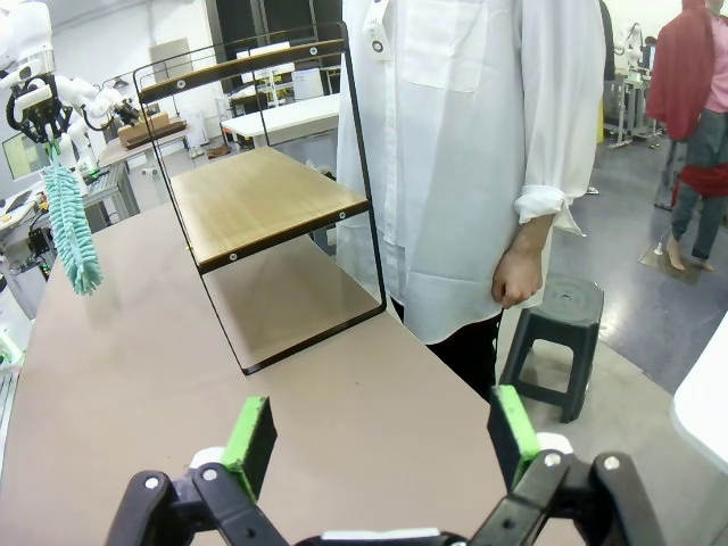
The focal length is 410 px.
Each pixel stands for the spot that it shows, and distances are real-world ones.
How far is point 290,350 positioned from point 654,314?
1.742 m

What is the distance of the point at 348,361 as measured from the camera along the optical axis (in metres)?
0.482

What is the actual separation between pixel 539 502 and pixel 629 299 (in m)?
1.979

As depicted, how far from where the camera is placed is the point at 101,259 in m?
0.829

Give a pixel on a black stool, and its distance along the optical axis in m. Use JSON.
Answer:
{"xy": [557, 330], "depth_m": 1.146}

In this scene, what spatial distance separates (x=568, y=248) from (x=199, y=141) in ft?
16.270

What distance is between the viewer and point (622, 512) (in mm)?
67

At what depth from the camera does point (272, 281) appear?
65.2 centimetres

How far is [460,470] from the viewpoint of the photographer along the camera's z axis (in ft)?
1.126

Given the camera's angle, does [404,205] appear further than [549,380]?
No

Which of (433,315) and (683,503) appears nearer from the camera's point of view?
(433,315)

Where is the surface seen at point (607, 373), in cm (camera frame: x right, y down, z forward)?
(91.8, 34.0, 133.1)

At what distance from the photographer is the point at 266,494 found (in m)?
0.345

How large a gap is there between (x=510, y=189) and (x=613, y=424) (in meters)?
1.061

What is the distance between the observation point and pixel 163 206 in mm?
1053

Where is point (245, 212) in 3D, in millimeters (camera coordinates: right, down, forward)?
(-147, -88, 486)

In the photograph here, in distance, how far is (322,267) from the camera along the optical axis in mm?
664

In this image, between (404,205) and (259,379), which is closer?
(259,379)
